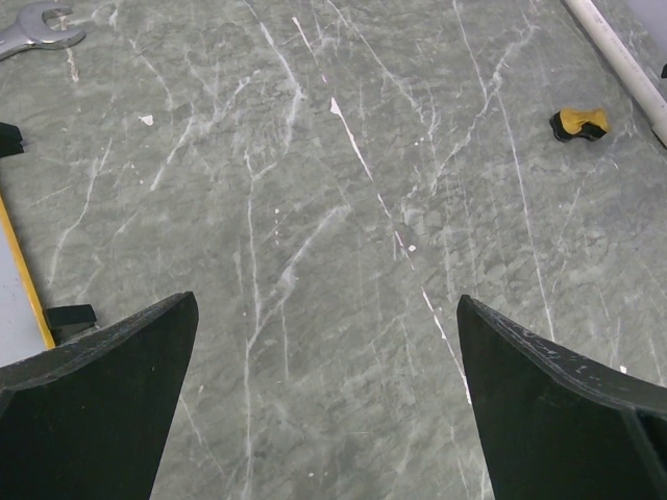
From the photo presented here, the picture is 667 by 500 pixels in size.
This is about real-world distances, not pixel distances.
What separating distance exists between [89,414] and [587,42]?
2.542 ft

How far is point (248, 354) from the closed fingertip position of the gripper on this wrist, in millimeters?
207

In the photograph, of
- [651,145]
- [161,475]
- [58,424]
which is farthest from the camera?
[651,145]

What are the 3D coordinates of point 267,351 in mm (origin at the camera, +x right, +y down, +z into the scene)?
(-50, 77, 342)

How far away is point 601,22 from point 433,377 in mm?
581

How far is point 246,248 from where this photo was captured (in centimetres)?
37.0

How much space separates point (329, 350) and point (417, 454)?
0.104 meters

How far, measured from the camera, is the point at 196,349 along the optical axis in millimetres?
329

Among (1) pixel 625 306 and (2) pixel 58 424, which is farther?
(1) pixel 625 306

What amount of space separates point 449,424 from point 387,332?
0.089 m

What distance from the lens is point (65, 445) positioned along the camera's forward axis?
81 millimetres

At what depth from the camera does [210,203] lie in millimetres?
376

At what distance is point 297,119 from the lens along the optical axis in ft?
1.432

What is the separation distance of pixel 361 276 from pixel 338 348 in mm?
67

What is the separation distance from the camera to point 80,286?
0.323m

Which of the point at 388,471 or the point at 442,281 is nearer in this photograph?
the point at 388,471

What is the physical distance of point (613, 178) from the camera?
1.774ft

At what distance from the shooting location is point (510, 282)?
43.3 centimetres

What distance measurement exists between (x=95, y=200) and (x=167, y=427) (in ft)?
0.909

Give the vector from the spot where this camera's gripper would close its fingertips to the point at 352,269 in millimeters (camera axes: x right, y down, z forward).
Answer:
(19, -2, 241)

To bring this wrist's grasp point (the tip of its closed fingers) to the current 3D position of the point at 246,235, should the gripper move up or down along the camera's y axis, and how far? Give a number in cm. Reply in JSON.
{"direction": "up", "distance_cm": 3.0}

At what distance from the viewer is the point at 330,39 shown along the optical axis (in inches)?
19.41

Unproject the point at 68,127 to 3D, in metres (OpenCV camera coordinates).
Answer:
(-0.215, -0.099, 0.367)

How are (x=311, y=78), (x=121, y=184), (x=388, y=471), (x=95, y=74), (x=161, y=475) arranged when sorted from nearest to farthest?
(x=161, y=475), (x=388, y=471), (x=121, y=184), (x=95, y=74), (x=311, y=78)

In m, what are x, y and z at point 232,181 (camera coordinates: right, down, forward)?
(-0.086, -0.059, 0.391)

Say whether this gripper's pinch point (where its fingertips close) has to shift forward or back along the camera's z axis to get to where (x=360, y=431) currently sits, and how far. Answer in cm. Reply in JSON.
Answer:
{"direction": "forward", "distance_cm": 18.9}

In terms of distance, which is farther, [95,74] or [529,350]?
[95,74]
